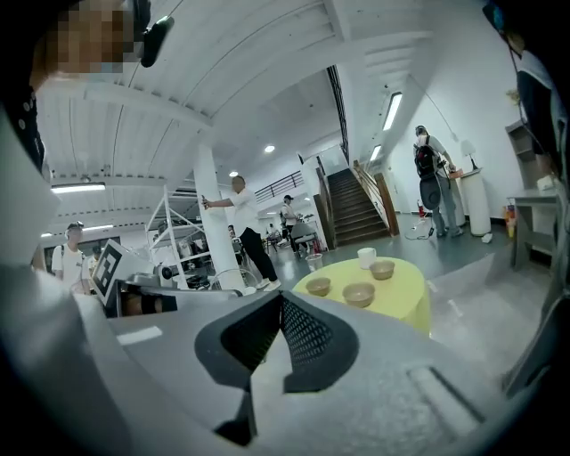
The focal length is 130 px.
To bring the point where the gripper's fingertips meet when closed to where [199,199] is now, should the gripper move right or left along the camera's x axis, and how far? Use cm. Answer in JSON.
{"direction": "left", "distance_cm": 114.7}

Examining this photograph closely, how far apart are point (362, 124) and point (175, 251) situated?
13.153ft

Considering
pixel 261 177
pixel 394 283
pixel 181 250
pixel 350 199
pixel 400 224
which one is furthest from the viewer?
pixel 261 177

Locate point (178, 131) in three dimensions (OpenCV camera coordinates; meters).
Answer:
(-1.515, -1.358, 1.430)

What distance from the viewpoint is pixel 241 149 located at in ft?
20.156

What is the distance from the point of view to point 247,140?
5651mm

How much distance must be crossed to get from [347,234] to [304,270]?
4.663 feet

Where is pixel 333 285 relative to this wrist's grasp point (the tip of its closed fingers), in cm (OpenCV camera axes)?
(24.3, 23.0, 46.1)

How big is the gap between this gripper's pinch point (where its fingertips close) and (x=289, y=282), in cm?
200.3

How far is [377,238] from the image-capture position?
2.425 meters

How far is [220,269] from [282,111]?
598.8cm

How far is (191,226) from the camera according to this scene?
1.606 meters

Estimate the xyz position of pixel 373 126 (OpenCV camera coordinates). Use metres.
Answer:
(2.248, -2.406, 2.503)

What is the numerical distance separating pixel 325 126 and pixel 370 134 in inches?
149.94

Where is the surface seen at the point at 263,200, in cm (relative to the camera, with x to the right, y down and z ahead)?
(-115.6, -140.9, 792.0)

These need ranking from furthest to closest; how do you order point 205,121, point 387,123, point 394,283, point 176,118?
point 387,123, point 205,121, point 176,118, point 394,283

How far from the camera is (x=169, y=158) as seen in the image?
1.846 metres

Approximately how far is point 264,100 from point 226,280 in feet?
7.554

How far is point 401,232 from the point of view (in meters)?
2.138

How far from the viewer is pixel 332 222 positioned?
3.477 metres

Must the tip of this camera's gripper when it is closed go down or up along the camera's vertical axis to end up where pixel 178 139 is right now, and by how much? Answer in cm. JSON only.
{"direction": "up", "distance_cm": 137.6}

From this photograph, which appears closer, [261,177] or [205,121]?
[205,121]

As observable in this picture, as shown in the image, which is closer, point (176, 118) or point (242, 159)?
point (176, 118)

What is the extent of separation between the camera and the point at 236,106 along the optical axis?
1.317 meters

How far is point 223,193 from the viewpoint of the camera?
8165 mm

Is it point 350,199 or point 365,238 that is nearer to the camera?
point 365,238

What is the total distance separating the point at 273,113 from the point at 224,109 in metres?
4.360
